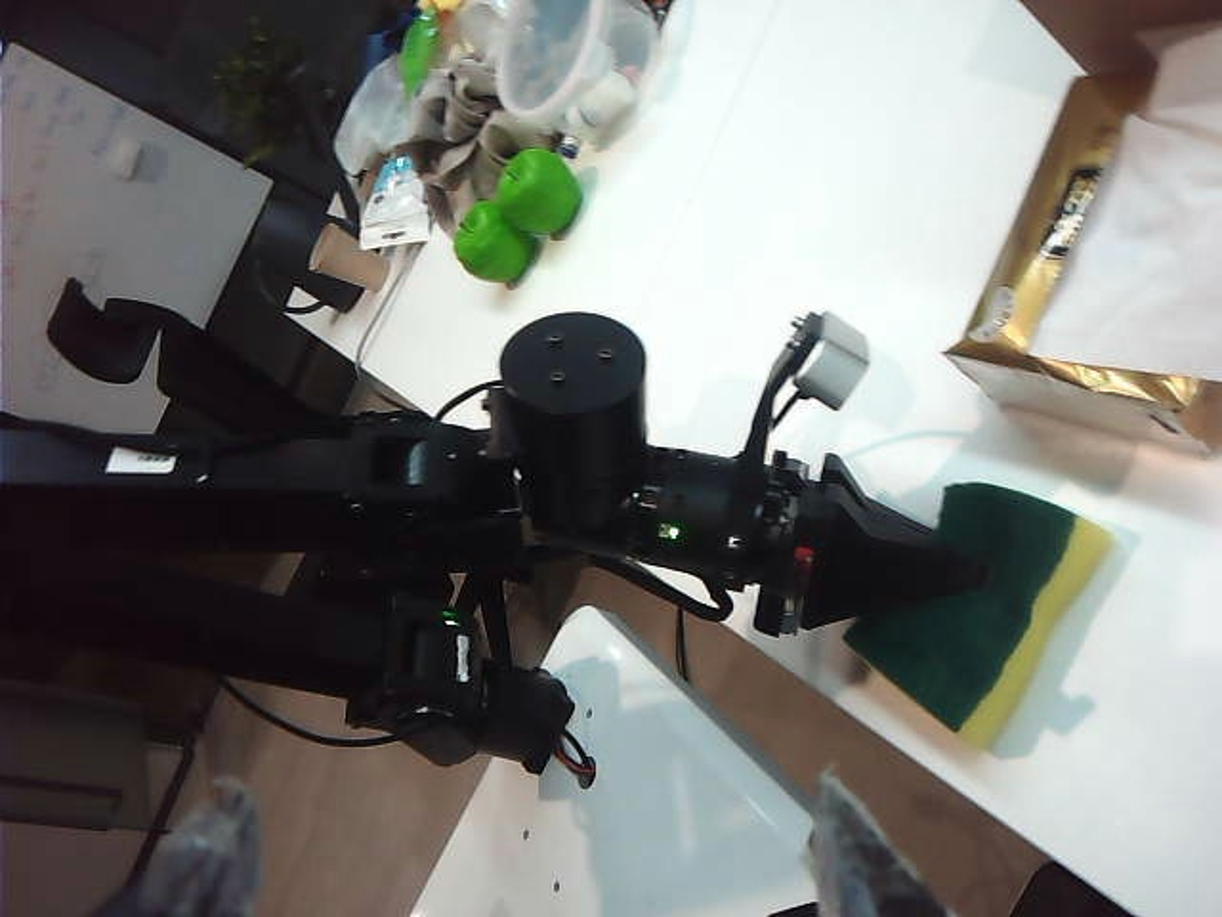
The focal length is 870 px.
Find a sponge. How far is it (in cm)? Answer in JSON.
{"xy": [961, 654], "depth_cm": 36.2}
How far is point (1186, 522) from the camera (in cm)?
33.7
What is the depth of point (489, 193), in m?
0.965
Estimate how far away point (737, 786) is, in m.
0.466
